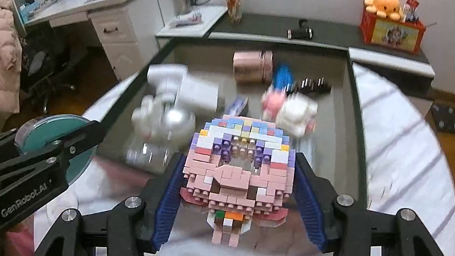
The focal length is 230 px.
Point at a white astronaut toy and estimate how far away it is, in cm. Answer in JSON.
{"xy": [164, 117], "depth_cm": 24.7}
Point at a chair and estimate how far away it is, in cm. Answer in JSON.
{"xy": [56, 63], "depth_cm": 136.5}
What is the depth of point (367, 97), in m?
0.290
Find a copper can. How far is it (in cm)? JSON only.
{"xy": [252, 66], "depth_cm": 30.7}
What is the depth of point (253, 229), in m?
0.187
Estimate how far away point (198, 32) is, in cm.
110.7
